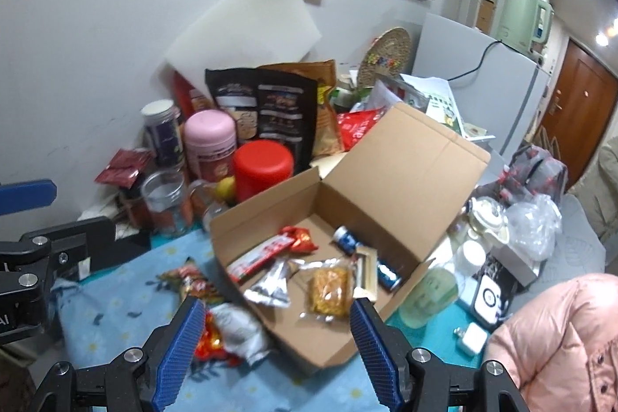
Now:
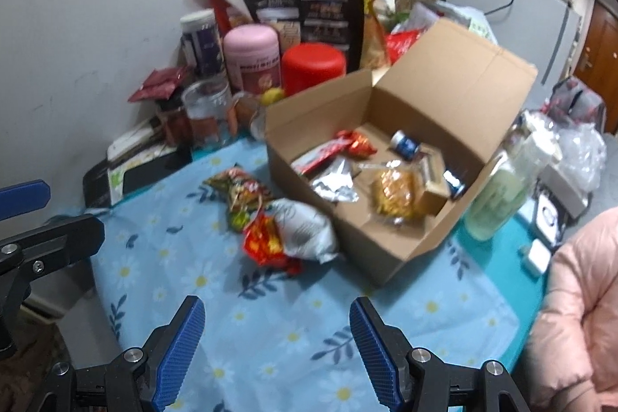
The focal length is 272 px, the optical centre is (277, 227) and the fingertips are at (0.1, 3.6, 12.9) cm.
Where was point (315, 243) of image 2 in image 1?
[247, 348]
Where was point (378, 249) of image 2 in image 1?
[300, 356]
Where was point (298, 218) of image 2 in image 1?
[234, 324]
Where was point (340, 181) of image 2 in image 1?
[276, 285]
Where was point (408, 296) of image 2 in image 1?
[335, 384]
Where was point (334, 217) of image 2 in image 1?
[264, 325]
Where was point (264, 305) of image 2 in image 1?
[208, 387]
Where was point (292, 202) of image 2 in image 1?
[230, 309]
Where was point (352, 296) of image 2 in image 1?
[284, 385]
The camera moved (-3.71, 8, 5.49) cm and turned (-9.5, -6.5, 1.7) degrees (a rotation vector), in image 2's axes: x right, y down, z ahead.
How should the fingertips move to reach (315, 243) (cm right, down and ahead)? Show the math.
In image 1: (247, 348)
Lens distortion: too large to triangulate
Depth by eye ≈ 28.6 cm
Right of the camera = (x − centre x) × depth ÷ focal length = (315 − 277) × 28.6 ÷ 272 = 4.0 cm
Down from the camera = (y − centre y) × depth ÷ focal length = (243 − 227) × 28.6 ÷ 272 = 1.7 cm
From the fingertips = (right, down, depth) − fingertips = (4.0, 1.7, 28.6) − (0.1, 3.6, 12.9) = (3.9, -1.9, 15.7) cm
Between the fingers? no
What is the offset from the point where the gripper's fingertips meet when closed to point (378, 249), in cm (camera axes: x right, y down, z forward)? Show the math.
In image 1: (300, 356)
Lens distortion: too large to triangulate
Depth by eye ≈ 26.6 cm
Right of the camera ≈ 10.4 cm
Down from the camera ≈ 2.2 cm
From the fingertips = (right, down, depth) − fingertips = (10.4, 2.2, 26.6) − (0.1, 3.6, 12.9) = (10.3, -1.4, 13.7) cm
Between the fingers? no
